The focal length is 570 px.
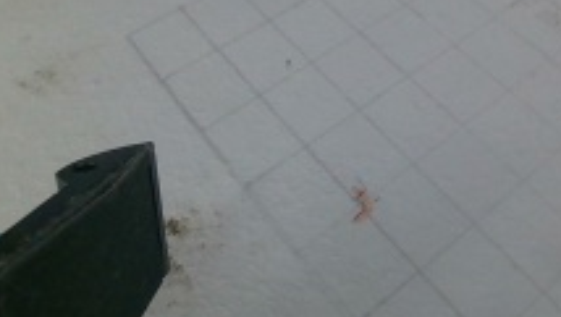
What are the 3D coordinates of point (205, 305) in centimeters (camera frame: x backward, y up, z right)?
(-14.4, -3.5, -1.7)

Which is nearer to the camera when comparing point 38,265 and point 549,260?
point 38,265

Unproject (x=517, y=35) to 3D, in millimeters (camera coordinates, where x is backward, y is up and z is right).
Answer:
(-175, 40, 78)

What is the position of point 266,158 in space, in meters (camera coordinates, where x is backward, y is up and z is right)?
(-0.163, 0.000, -0.003)

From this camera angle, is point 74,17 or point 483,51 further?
point 74,17

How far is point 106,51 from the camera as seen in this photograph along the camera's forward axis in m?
0.19

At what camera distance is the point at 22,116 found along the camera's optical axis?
18.1 cm

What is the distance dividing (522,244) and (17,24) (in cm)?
17.3

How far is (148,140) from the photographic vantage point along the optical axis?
17.1cm

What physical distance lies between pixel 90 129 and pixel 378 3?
0.10 meters

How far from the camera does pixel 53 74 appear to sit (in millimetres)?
188

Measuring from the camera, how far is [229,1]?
0.20m

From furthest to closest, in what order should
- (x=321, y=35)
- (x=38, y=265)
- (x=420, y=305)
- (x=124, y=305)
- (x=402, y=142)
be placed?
(x=321, y=35)
(x=402, y=142)
(x=420, y=305)
(x=124, y=305)
(x=38, y=265)

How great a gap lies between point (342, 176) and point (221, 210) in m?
0.03

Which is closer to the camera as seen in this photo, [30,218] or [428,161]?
[30,218]

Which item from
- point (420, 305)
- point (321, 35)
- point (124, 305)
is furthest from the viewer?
point (321, 35)

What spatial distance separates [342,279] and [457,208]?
36 millimetres

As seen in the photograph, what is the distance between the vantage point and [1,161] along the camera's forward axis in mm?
174

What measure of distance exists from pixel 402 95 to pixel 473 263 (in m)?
0.06

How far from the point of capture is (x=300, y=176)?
159 mm

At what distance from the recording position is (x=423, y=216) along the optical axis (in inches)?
5.83

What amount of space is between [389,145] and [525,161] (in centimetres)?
3.9

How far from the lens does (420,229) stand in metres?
0.15
